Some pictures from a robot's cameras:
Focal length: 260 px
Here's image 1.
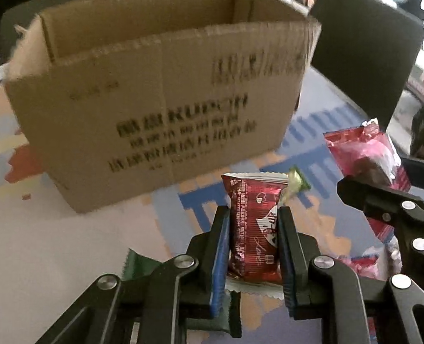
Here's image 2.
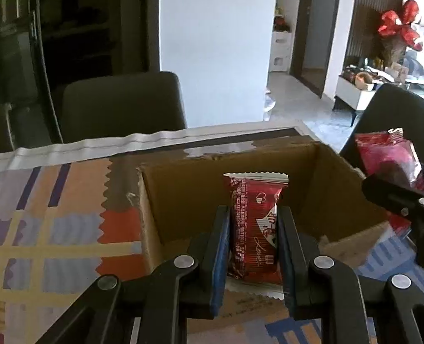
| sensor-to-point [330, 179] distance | 0.301 m. |
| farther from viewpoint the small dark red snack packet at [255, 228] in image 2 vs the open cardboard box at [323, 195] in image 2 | The open cardboard box. |
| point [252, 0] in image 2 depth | 1.068 m. |
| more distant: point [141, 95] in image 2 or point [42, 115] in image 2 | Point [42, 115] in image 2. |
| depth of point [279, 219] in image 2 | 0.107 m. |
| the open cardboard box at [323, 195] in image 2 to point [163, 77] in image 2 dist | 0.544 m. |
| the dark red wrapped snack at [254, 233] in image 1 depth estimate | 0.107 m. |
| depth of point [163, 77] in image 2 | 0.676 m. |
